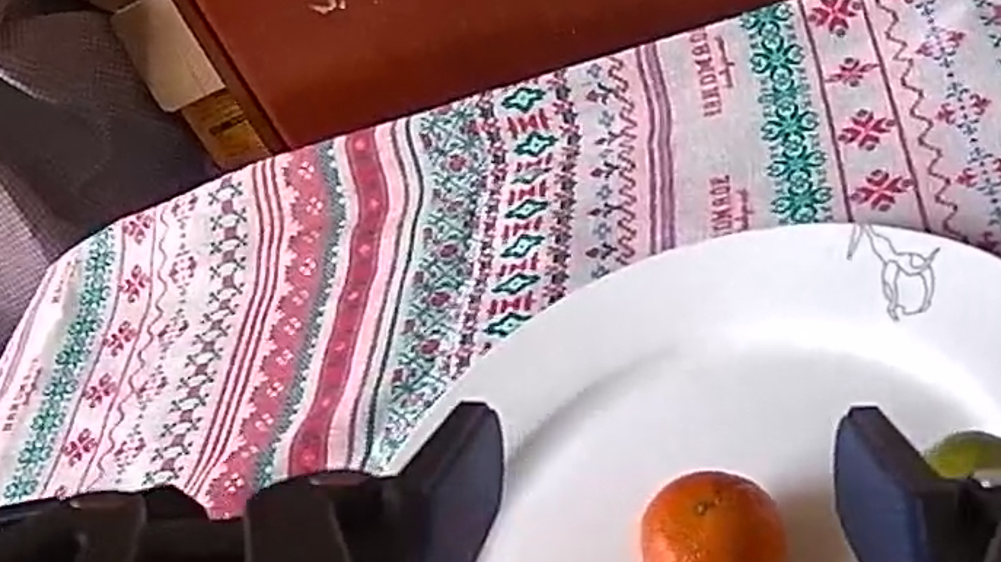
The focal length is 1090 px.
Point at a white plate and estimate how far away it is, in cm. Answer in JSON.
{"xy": [767, 345], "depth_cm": 28.8}
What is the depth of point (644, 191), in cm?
36.0
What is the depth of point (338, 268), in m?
0.393
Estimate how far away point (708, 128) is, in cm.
37.1
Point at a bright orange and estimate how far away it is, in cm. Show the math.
Location: (714, 536)
Opposite edges: (638, 543), (787, 543)
Apparent size = 787 − 638 = 149 px
Actual size ≈ 3.3 cm
Depth = focal length × actual size / apparent size = 1090 × 3.3 / 149 = 24.1 cm
